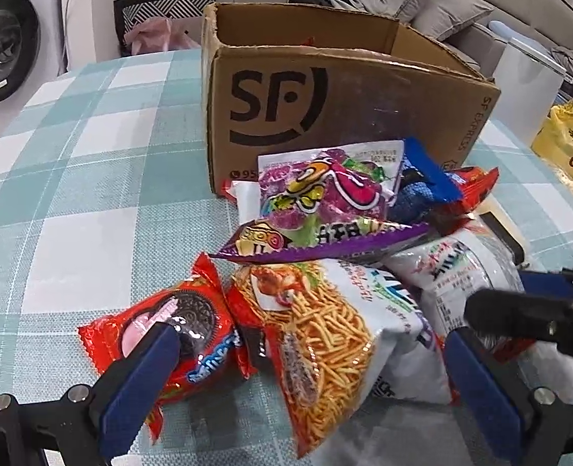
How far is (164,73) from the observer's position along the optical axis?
1.418 ft

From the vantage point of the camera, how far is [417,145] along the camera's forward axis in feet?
0.781

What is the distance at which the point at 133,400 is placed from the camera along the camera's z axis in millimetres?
75

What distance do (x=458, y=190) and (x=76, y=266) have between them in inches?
11.08

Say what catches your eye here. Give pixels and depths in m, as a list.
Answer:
- cardboard box (320, 102): 0.206 m

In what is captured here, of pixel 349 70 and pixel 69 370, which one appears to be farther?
pixel 349 70

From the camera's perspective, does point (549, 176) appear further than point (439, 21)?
No

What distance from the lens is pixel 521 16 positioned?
6.025 feet

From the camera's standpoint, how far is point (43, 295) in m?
0.179

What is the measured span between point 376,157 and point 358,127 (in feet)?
0.140

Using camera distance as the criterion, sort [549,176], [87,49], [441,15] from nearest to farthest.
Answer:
[549,176]
[87,49]
[441,15]

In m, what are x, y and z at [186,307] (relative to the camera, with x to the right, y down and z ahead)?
(-0.049, 0.036, 0.148)

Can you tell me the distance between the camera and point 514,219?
283mm

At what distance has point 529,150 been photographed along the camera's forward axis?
0.429 m

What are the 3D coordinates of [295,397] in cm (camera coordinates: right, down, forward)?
(0.3, 7.0, 12.3)

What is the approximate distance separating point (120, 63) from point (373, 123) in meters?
0.495

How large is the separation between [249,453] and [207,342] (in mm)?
67

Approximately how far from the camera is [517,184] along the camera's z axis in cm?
33.2
